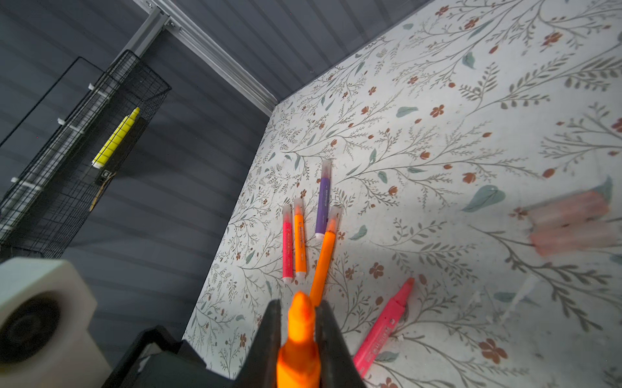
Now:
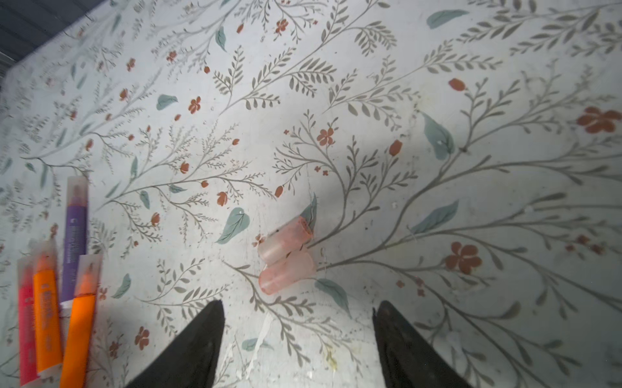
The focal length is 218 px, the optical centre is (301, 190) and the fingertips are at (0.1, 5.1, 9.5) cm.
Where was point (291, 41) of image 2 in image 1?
[568, 48]
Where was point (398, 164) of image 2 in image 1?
out of view
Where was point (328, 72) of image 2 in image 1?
out of view
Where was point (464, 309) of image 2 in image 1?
out of view
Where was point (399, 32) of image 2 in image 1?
out of view
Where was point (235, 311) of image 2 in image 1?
[484, 266]
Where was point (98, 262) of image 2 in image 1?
[340, 215]
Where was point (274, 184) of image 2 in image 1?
[542, 167]
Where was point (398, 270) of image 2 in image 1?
out of view
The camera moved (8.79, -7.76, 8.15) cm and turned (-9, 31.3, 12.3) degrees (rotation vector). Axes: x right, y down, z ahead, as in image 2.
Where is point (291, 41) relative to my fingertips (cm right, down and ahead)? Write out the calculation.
Match in image 1: (568, 48)
Lens distortion: small
Without the rotation = (568, 48) rotated by (9, -31.3, -12.3) degrees = (365, 22)
Shift in x = 365 - 291 = 74 px
Pixels from centre = 365 - 301 = 64 px
Depth = (focal length * move right - pixels from centre * move ahead) / shift = (218 * 8.79 - 64 * 8.15) / 74 = (1916.22 - 521.6) / 74 = 1394.62 / 74 = 18.8 cm
Right of the camera ~ -0.8 cm
Down from the camera ~ -12.0 cm
From the fingertips = (right, down, depth) - fingertips = (-0.8, -12.0, 18.8) - (0.1, 5.1, 9.5) = (-0.9, -17.1, 9.3) cm
Between the fingers? no
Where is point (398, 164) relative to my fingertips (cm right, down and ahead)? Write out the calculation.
Match in image 1: out of view, so can't triangulate
Depth ~ 13.6 cm
Right of the camera = (x - centre x) * depth / focal length = (398 - 301) * 13.6 / 218 = 6.1 cm
Down from the camera = (y - centre y) * depth / focal length = (164 - 190) * 13.6 / 218 = -1.6 cm
From the fingertips = (right, down, depth) - fingertips = (6.1, -1.6, 13.6) - (0.1, 5.1, 9.5) = (6.0, -6.7, 4.1) cm
Between the fingers? no
